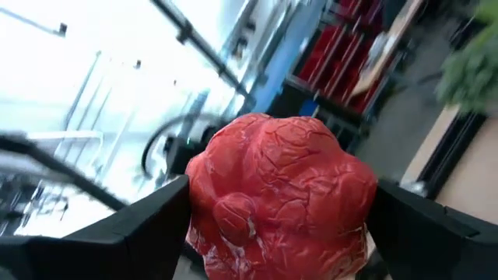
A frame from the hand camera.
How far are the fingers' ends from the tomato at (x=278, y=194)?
around 2.8 cm

